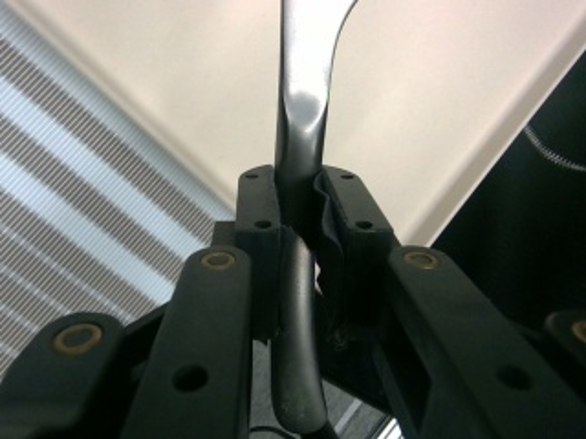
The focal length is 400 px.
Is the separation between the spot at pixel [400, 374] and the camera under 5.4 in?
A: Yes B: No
A
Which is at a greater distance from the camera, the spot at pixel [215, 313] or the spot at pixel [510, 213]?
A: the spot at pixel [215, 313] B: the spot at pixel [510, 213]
B
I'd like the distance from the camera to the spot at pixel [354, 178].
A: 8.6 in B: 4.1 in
B
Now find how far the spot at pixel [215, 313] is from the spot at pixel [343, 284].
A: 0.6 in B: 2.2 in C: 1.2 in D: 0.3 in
C
